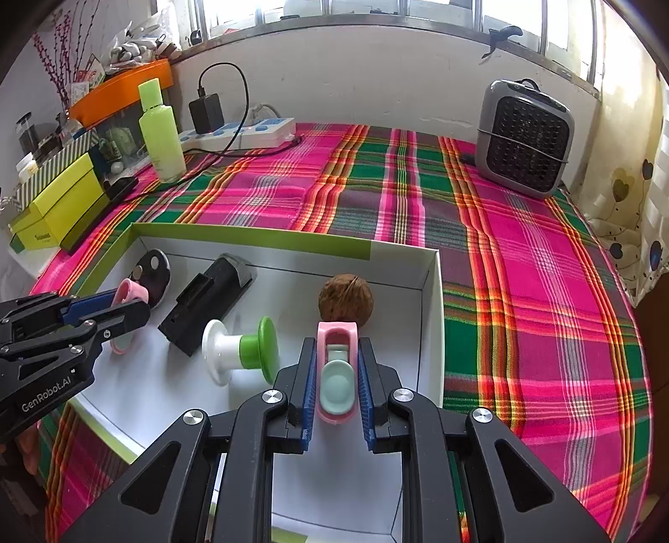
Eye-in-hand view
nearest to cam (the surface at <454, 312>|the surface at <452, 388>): the surface at <452, 388>
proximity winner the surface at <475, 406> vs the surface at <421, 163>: the surface at <475, 406>
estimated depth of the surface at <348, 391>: 0.095 m
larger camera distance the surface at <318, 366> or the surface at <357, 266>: the surface at <357, 266>
